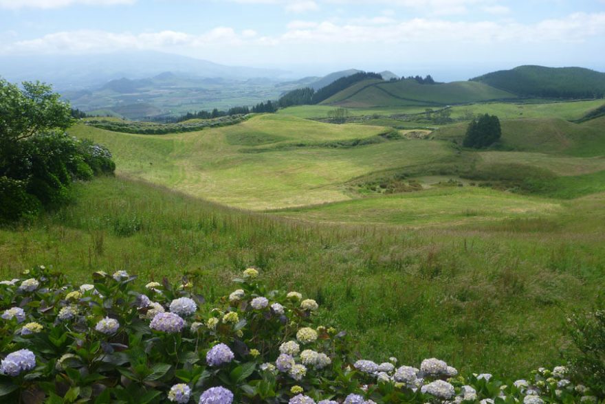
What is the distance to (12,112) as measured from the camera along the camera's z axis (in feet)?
44.4

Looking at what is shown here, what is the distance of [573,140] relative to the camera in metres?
75.8

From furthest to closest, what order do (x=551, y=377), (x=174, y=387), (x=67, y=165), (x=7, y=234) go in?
1. (x=67, y=165)
2. (x=7, y=234)
3. (x=551, y=377)
4. (x=174, y=387)

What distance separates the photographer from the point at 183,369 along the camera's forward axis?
282cm

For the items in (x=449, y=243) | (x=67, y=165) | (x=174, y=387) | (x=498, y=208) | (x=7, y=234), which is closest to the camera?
(x=174, y=387)

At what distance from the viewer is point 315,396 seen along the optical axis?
9.74 feet

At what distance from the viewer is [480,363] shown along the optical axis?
6211 millimetres

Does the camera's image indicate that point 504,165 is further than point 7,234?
Yes

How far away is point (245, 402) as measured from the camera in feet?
9.05

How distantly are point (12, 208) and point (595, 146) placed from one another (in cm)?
8570

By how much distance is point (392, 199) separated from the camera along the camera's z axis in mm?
37750

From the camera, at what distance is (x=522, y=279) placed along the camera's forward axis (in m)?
8.84

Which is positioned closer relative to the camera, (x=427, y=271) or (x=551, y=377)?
(x=551, y=377)

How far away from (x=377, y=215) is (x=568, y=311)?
2274 cm

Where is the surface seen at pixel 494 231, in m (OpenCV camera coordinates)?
(9.50, 1.44, 20.28)

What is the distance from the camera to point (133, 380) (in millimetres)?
2771

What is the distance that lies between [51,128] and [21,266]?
9845mm

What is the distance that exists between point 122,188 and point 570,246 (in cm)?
1786

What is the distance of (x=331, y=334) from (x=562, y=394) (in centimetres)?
233

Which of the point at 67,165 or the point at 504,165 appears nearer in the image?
the point at 67,165

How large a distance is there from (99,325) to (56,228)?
8625 millimetres

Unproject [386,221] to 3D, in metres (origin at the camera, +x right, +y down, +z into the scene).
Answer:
(5.81, 1.36, 28.52)

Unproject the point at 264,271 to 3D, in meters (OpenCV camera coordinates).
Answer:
(-0.79, 1.45, 8.51)
